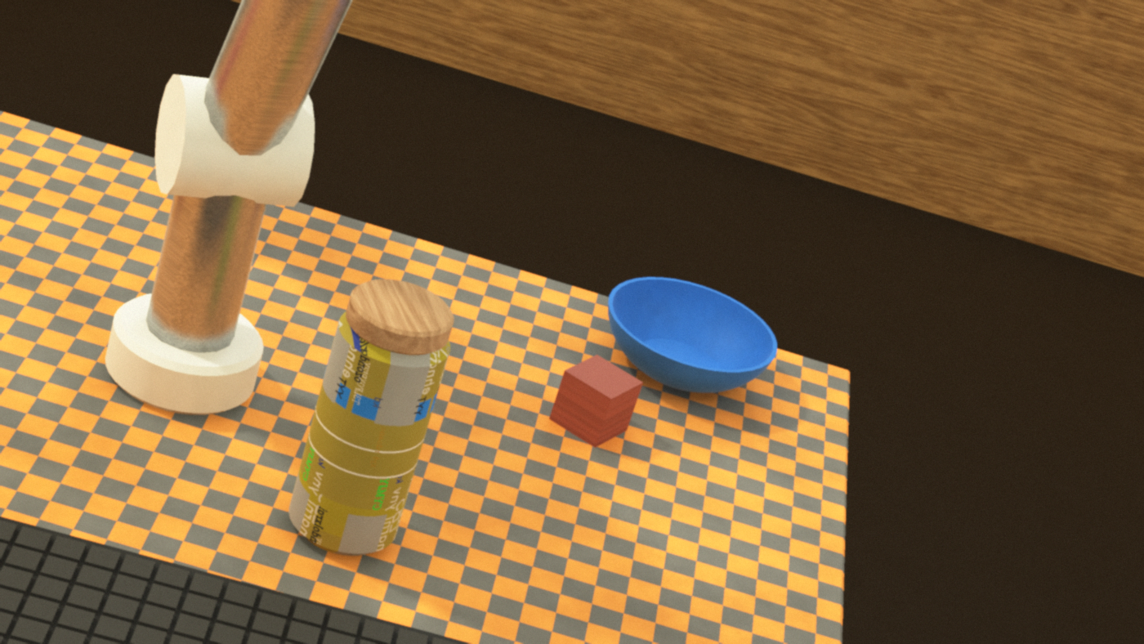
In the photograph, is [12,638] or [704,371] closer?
[12,638]

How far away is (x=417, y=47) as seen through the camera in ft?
14.199

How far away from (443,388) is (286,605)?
30.4 cm

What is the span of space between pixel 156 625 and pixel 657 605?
317mm

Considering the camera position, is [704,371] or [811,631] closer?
[811,631]

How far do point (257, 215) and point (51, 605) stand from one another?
292 millimetres

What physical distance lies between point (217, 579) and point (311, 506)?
8.7cm

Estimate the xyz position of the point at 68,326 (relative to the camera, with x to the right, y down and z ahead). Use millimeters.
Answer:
(-315, 3, 1522)

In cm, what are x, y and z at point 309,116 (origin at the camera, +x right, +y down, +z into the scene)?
(-15.3, -11.9, 141.6)

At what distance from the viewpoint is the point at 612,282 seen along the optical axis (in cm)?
378.8

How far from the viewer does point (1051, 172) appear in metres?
4.309

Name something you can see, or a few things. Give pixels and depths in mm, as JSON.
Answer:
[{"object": "jar", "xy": [371, 417], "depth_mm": 1340}, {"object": "bowl", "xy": [689, 334], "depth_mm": 1723}]

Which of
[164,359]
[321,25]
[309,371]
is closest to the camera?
[321,25]

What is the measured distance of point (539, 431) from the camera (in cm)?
157.0

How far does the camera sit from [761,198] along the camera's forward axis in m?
4.218

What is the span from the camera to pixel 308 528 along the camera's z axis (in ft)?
4.539

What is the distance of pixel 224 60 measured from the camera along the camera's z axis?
1.360m

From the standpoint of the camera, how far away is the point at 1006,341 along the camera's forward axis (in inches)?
157.32
